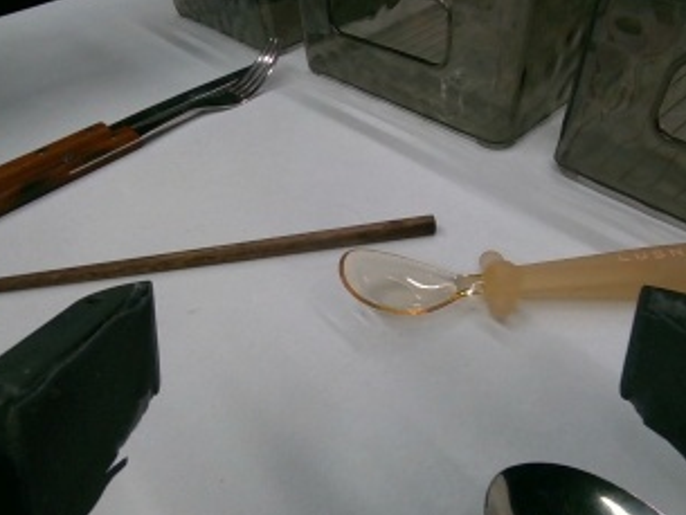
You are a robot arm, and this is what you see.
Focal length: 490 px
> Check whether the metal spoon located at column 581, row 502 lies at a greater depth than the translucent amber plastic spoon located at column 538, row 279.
nope
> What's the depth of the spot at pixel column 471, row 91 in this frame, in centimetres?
22.1 cm
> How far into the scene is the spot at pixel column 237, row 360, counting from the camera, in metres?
0.165 m
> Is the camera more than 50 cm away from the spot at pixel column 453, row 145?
nope
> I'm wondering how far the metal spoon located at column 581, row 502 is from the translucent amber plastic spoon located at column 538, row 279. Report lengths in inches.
2.9 in
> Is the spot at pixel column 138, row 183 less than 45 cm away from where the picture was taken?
yep
